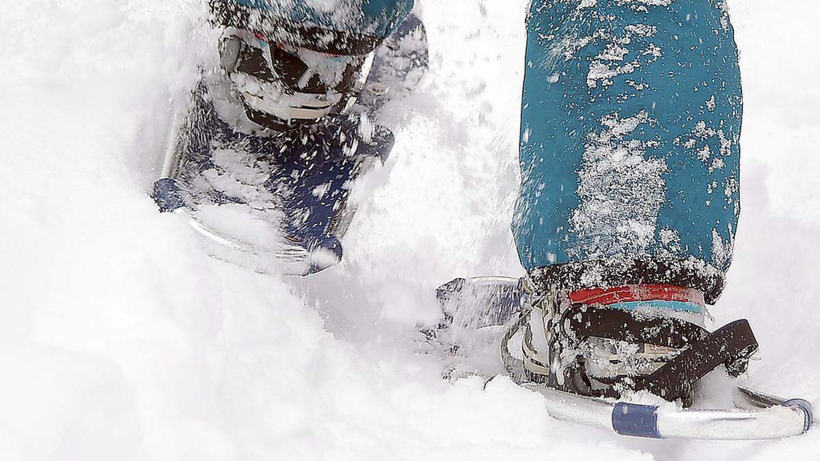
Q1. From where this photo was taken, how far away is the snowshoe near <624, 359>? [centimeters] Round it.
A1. Roughly 93 centimeters from the viewpoint.

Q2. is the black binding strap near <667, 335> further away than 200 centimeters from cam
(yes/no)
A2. no

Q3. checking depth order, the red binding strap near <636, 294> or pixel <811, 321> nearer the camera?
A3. the red binding strap near <636, 294>

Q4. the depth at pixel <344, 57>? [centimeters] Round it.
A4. Maybe 123 centimeters.

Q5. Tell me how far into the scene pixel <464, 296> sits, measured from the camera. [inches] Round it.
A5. 46 inches or so.

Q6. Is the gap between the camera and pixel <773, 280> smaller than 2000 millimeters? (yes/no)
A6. yes

